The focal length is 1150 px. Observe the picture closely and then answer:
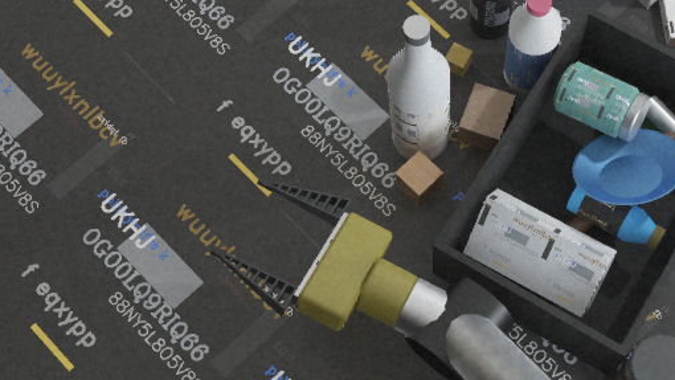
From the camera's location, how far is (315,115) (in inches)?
61.95

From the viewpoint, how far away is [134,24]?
1645mm

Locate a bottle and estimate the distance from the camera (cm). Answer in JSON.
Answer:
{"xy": [617, 219], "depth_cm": 140.1}

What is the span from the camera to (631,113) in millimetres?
1395

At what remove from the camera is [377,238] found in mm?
1359

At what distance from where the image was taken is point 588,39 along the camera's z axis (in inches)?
59.70

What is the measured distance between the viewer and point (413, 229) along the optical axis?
59.24 inches

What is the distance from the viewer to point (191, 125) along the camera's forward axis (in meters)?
1.58

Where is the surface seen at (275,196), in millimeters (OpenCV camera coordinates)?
(-81, 9, 1537)

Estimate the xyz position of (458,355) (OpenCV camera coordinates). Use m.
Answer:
(0.132, 0.181, 1.253)

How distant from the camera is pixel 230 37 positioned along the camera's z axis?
1.63 meters
